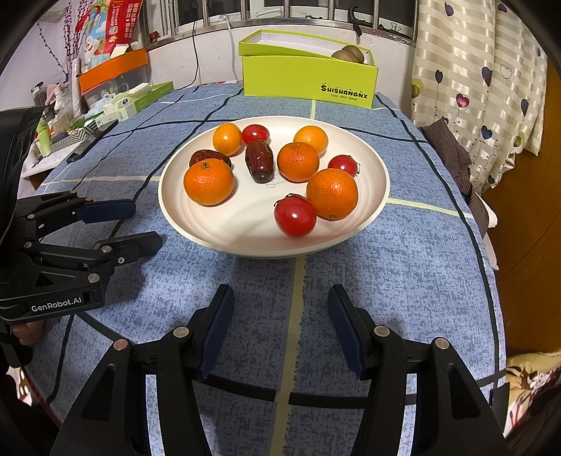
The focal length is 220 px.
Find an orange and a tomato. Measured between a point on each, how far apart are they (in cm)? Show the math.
Orange: at (332, 192), depth ≈ 13.2 cm
Tomato: at (295, 214), depth ≈ 13.4 cm
Difference in the image plane ≈ 2.8 cm
Depth difference = 13.4 − 13.2 = 0.2 cm
Distance = √(difference in the image plane² + depth difference²) = √(2.8² + 0.2²) = 2.8 cm
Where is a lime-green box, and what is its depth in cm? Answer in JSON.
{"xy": [283, 64], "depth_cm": 31.9}
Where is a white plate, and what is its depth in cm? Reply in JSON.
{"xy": [240, 227], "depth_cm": 15.4}
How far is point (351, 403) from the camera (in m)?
0.08
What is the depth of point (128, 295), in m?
0.12
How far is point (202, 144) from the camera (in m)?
0.20
